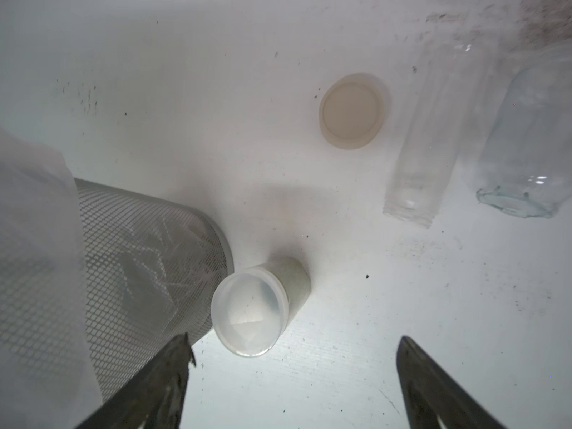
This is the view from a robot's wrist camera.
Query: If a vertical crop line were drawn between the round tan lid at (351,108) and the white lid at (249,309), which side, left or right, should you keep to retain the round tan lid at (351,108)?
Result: right
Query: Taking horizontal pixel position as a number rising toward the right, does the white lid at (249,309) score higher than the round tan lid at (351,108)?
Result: no
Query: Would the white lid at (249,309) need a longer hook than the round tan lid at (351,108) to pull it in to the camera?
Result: no
